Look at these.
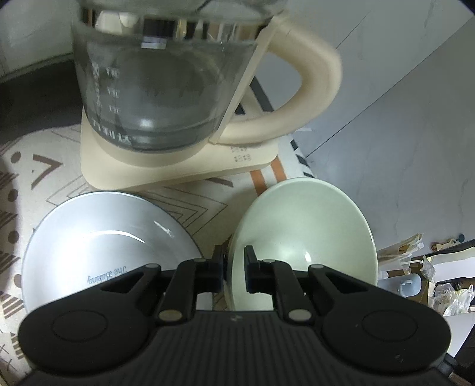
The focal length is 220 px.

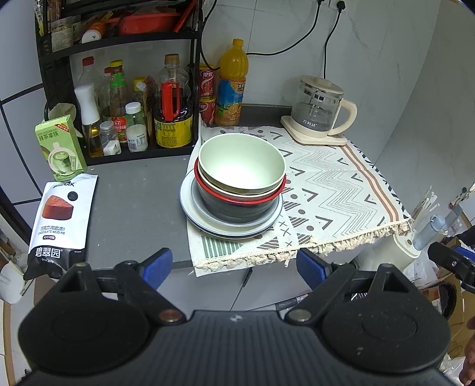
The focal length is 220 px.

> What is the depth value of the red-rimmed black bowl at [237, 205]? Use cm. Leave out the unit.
35.3
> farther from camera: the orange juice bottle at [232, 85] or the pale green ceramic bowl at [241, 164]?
orange juice bottle
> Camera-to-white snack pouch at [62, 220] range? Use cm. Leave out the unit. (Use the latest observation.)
34.9
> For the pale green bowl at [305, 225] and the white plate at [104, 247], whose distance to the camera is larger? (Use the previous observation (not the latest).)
pale green bowl
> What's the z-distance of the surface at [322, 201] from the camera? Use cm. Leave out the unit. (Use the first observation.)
19.4
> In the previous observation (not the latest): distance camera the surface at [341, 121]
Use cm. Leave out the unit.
74.1
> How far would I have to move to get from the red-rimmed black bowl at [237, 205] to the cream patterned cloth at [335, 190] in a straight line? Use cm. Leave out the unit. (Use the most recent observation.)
33.8
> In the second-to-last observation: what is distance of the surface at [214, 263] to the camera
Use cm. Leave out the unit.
11.1
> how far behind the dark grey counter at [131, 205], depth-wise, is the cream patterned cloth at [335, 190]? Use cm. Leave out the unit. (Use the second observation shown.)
11.1
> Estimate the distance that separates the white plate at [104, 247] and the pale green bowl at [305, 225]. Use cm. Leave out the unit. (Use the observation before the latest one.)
19.7
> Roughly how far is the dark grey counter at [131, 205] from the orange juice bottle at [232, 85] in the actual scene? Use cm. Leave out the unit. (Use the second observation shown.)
42.9
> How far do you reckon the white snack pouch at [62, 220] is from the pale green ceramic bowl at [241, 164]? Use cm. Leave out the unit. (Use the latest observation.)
39.2
